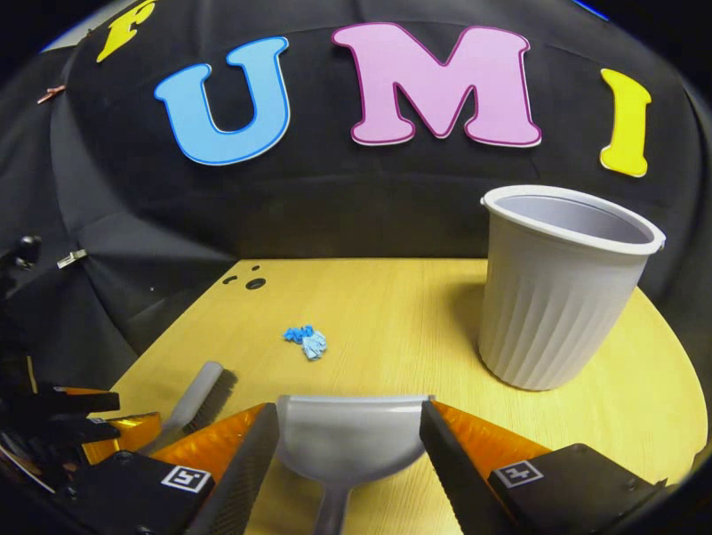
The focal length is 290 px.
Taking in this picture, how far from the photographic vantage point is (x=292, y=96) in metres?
0.465

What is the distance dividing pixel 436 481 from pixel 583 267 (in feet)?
0.912

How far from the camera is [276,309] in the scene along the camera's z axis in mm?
569

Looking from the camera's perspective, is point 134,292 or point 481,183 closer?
point 481,183

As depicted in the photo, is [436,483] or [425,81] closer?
[436,483]

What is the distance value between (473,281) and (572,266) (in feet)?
1.224

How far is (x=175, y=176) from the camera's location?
60.5 cm

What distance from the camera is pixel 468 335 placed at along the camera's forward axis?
1.391 ft

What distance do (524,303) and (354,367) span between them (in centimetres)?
26.0

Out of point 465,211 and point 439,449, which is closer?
point 439,449

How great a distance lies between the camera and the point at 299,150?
0.545 meters

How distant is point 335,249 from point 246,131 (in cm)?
38.4

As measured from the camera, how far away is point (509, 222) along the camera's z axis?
0.797 feet

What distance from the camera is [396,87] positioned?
420mm

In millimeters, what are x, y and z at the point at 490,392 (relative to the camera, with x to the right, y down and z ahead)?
(181, 183, 313)

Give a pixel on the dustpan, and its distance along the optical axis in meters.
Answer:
[349, 438], 0.280 meters

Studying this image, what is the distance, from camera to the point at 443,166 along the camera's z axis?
505 mm

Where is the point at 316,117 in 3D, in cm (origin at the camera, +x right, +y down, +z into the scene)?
(-7.5, -33.9, 49.1)
